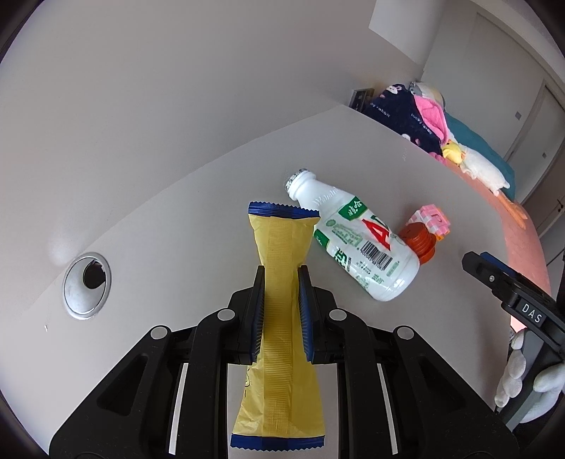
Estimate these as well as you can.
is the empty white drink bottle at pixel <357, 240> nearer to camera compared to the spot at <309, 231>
no
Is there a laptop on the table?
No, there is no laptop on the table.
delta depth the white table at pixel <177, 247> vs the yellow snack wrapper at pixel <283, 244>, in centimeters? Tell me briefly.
Depth difference is 4.8 centimeters.
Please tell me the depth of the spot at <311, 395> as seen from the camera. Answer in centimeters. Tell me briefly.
Around 8.8 centimeters.
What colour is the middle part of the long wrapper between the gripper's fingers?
The middle part of the wrapper is yellow.
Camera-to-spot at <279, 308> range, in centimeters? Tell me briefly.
About 10.4 centimeters from the camera.
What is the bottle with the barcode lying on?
The table
